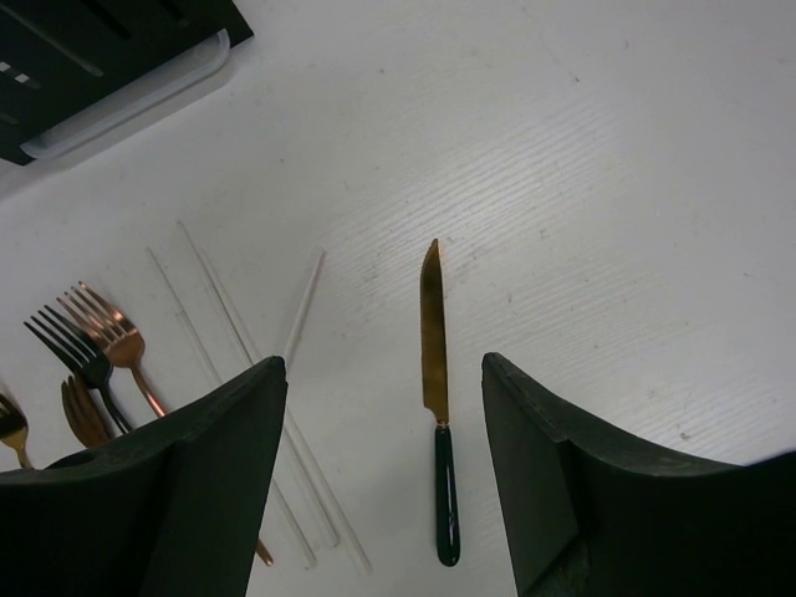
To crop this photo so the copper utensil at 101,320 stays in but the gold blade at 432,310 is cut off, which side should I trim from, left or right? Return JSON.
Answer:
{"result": "right"}
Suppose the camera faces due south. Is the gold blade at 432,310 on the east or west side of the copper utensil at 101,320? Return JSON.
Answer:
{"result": "west"}
